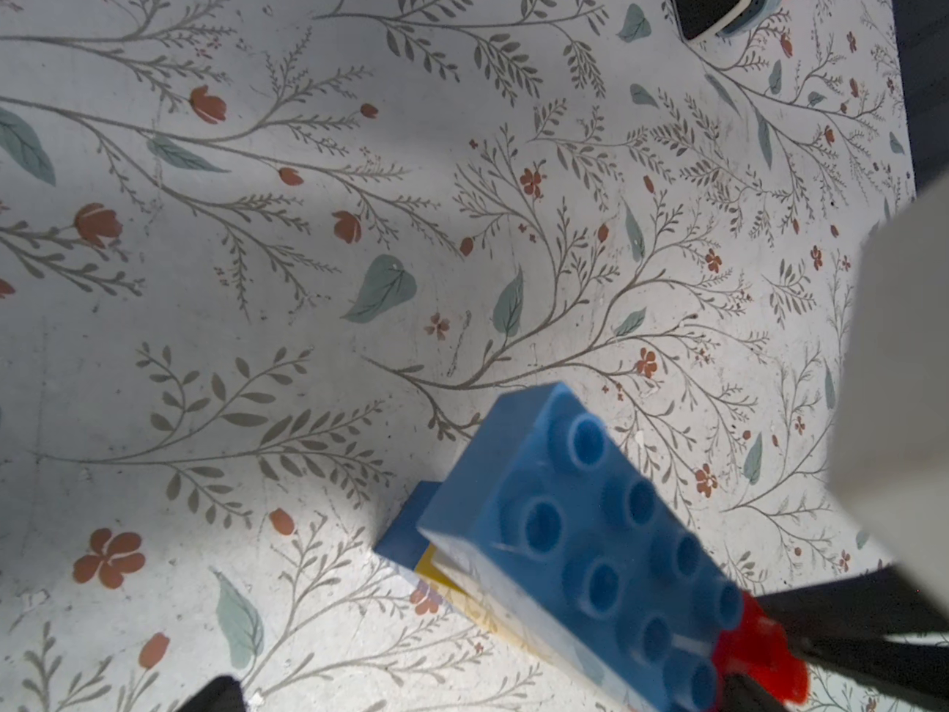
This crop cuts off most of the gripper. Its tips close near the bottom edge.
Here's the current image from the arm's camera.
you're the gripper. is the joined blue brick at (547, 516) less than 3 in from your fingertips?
yes
